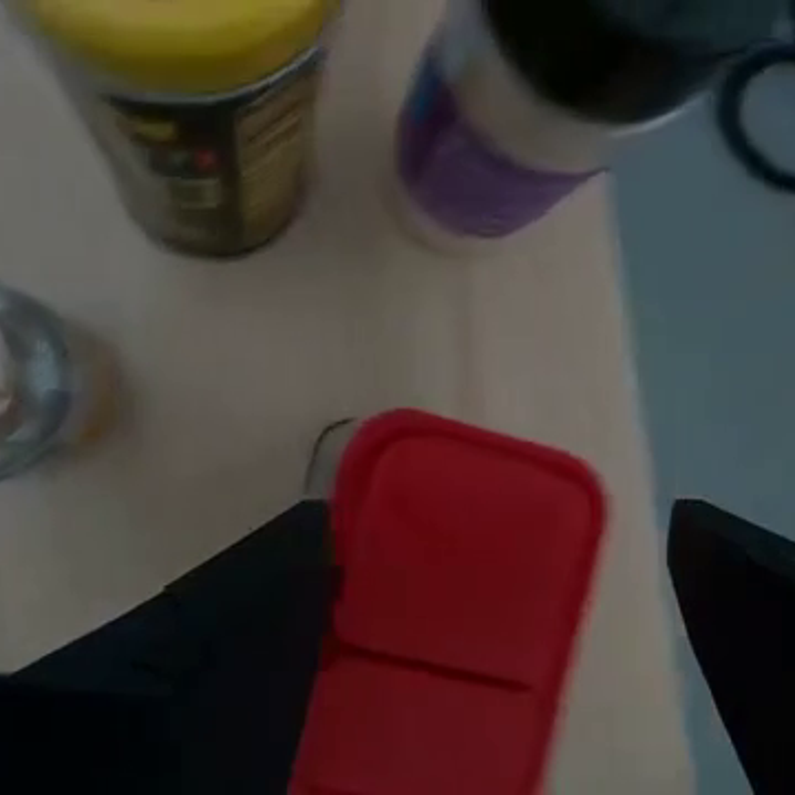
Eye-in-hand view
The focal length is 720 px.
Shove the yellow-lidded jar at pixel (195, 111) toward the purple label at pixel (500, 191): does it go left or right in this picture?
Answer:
right
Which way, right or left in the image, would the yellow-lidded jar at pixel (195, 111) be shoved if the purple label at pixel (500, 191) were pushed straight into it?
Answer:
left
